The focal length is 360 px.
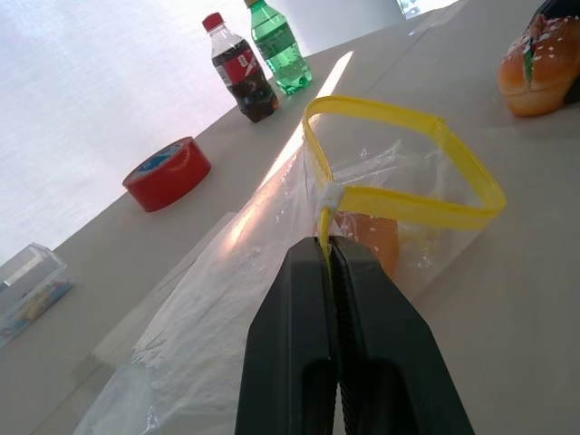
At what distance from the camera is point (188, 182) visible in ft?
1.590

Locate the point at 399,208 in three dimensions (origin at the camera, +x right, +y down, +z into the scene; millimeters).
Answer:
(34, -4, 111)

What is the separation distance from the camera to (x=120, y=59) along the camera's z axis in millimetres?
783

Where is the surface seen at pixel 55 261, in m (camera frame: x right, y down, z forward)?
(-0.268, 0.047, 0.408)

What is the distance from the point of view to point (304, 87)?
0.611m

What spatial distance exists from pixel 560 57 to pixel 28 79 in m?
0.829

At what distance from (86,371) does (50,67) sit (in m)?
0.683

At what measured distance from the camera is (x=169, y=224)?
16.78 inches

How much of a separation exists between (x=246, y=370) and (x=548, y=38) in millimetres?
253

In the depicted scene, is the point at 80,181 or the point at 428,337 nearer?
the point at 428,337

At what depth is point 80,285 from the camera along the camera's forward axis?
0.411 m

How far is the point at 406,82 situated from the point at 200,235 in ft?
0.891

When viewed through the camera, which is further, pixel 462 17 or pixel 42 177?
pixel 42 177

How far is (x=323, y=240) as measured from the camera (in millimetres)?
91

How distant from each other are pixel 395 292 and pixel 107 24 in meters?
0.904

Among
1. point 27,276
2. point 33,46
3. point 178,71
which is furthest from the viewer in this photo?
point 178,71

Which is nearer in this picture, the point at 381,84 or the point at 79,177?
the point at 381,84

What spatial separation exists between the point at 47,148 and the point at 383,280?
840mm

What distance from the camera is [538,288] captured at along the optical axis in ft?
0.457

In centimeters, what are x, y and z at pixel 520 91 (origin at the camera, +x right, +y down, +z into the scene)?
(14.3, -8.0, 22.0)

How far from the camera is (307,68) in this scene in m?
0.611

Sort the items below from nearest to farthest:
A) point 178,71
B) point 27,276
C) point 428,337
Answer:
point 428,337
point 27,276
point 178,71

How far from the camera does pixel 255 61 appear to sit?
1.779ft
